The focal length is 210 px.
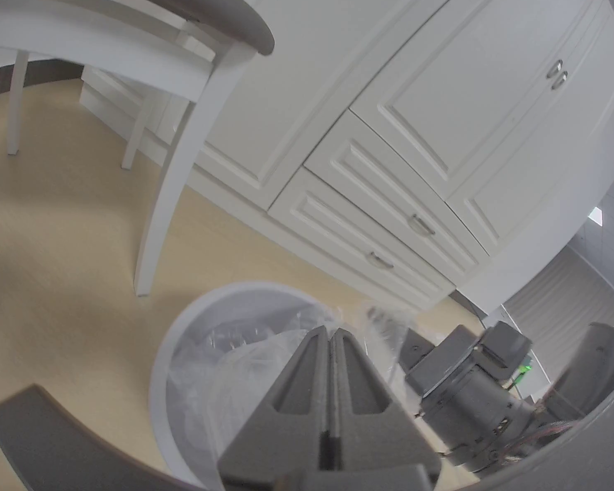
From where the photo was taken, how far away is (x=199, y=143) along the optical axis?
19.6cm

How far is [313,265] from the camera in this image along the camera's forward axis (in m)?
0.743

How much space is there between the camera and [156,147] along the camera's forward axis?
0.527m

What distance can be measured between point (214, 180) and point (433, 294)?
91.8 cm

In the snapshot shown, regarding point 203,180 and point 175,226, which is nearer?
point 175,226

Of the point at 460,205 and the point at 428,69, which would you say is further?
the point at 460,205

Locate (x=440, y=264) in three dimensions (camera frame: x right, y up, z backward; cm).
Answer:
(48.6, -7.9, -70.0)

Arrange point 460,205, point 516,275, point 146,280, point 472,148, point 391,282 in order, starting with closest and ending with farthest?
point 146,280 < point 472,148 < point 460,205 < point 391,282 < point 516,275

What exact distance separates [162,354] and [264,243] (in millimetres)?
547

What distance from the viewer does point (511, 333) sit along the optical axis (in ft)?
0.371

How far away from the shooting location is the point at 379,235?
647 millimetres

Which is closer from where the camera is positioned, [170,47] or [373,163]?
[170,47]

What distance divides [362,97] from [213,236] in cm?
51.1

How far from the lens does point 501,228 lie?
0.606 meters

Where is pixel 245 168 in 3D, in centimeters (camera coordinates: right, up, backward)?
(-16.9, 20.4, -55.2)

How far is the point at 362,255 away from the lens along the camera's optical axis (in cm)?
69.9

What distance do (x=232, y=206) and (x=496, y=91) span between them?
83.5cm

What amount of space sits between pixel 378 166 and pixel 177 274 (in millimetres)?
538

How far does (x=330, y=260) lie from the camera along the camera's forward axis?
2.381 ft

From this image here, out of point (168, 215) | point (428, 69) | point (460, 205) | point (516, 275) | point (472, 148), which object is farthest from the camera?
point (516, 275)

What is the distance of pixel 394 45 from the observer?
0.338 m

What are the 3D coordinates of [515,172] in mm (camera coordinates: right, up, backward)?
(671, 219, -479)

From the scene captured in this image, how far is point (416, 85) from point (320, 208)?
16.34 inches
